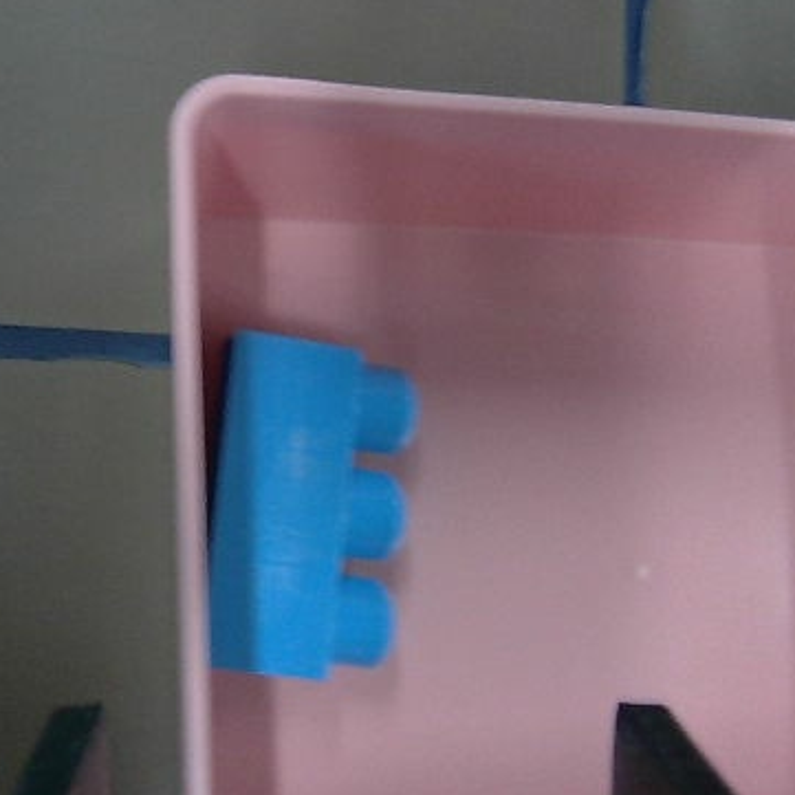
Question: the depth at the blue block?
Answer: Roughly 288 millimeters from the viewpoint.

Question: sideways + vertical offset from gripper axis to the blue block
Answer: Needs 10 millimeters left and 1 millimeter up to point at the blue block.

